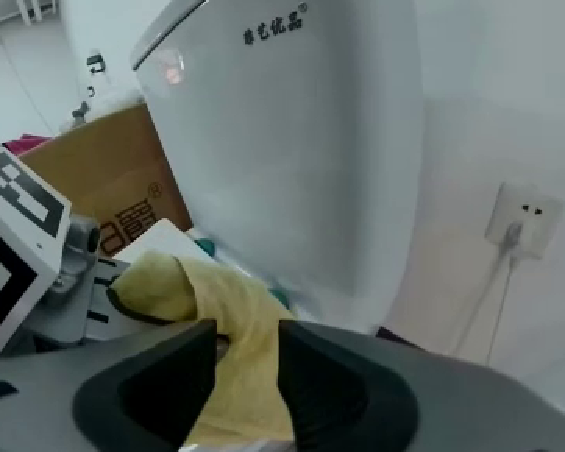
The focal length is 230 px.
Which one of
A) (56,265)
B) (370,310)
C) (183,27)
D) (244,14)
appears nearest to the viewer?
(56,265)

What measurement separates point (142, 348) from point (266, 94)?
0.15 m

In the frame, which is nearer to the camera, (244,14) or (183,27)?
(244,14)

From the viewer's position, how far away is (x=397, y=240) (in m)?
0.22

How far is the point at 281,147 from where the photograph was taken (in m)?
0.16

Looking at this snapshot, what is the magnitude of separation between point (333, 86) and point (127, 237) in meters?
0.51

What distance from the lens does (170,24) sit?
0.15 m

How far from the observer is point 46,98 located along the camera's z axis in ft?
6.30

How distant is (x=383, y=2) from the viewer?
9.4cm

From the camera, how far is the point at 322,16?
3.55 inches

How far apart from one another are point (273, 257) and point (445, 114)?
0.29 metres

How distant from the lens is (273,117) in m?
0.15

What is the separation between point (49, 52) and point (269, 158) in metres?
4.03

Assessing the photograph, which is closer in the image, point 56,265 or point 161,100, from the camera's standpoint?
point 56,265

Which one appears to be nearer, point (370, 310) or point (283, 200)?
point (283, 200)

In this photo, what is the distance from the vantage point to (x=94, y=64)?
107.1cm

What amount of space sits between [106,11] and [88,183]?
1.10 meters

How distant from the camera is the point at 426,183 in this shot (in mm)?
342

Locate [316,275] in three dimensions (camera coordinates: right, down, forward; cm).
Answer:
(3.1, 4.5, 21.6)

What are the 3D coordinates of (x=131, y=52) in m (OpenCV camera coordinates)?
(-0.199, -0.237, 0.230)

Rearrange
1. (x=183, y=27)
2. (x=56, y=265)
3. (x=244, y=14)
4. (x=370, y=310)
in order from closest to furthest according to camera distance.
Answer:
(x=56, y=265)
(x=244, y=14)
(x=183, y=27)
(x=370, y=310)

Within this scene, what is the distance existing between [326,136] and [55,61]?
157.70 inches

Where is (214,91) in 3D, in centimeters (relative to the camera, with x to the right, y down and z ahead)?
(-5.4, -11.2, 17.1)
